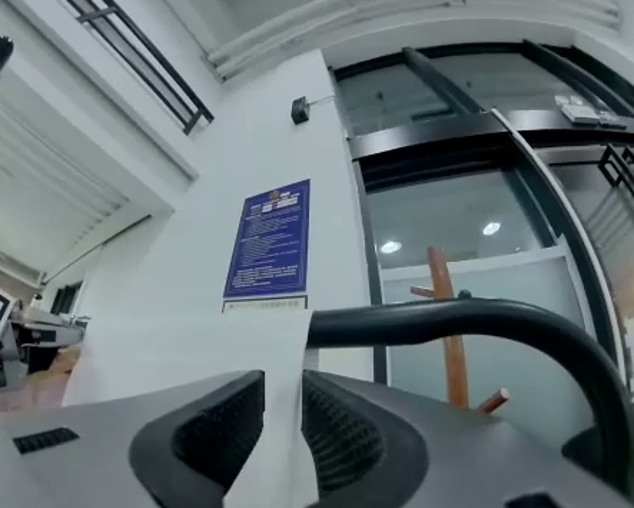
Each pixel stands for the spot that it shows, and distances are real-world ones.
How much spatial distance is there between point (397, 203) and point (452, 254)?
0.393 meters

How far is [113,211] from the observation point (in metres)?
1.465

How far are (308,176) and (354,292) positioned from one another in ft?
1.658

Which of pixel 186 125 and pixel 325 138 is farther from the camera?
pixel 186 125

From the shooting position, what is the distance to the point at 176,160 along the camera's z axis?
116.7cm

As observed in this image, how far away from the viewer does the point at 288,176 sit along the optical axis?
0.874 m

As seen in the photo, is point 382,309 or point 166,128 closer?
point 382,309

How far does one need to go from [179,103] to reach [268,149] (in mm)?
1332

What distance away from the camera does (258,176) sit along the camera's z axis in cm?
96.1

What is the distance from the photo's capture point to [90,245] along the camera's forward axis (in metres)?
1.594

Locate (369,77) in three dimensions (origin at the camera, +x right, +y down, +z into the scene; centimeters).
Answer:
(66.8, -199.5, 212.3)

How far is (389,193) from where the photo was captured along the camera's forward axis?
1199 mm

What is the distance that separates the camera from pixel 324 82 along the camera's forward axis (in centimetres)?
132.3

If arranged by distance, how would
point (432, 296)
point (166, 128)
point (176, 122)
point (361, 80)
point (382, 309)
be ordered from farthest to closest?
point (361, 80), point (176, 122), point (166, 128), point (432, 296), point (382, 309)

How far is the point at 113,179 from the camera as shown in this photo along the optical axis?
896 mm

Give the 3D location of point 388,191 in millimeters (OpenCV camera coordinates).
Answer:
(410, -356, 1213)

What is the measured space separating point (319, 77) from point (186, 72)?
1.585 metres

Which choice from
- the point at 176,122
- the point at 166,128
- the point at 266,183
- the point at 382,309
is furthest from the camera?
the point at 176,122

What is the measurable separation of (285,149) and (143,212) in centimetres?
117.0

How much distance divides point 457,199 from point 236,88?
9.375 ft

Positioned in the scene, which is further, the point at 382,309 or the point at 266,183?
the point at 266,183

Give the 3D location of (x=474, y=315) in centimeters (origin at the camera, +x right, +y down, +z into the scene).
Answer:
(8.7, 3.2, 10.6)

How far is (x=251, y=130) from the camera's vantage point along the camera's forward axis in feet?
4.276
